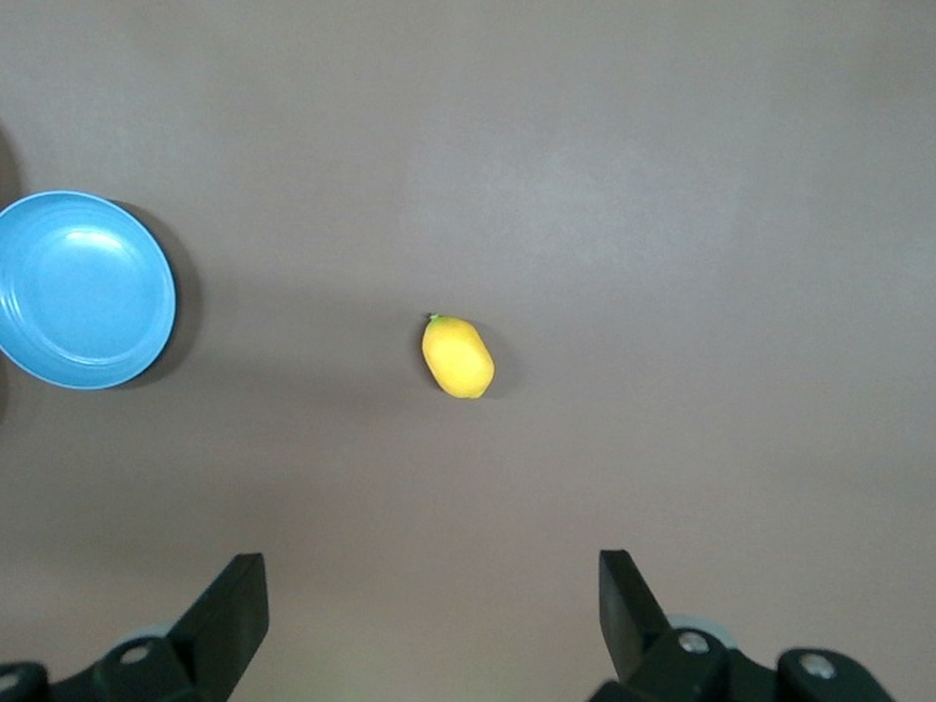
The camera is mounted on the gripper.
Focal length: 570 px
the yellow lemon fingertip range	37.5 cm
